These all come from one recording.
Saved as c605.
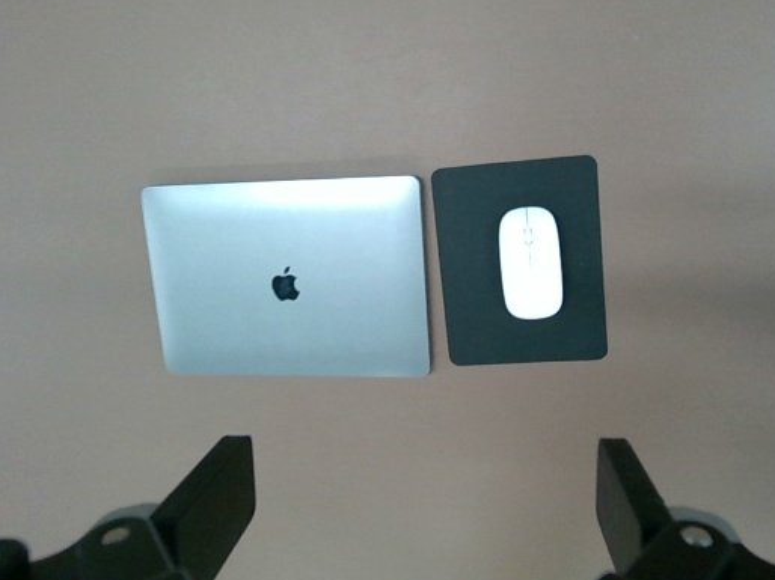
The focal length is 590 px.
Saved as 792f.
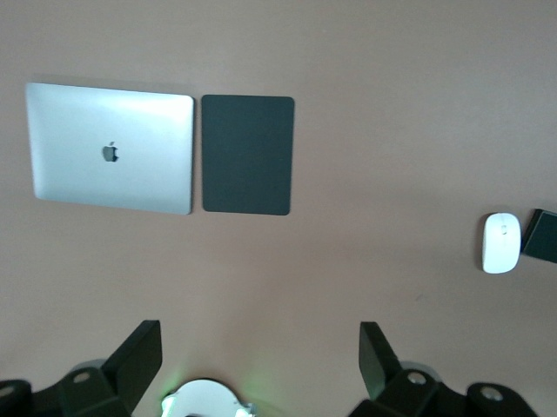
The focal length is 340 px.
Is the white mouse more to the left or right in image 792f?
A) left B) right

B

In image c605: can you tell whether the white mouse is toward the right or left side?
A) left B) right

B

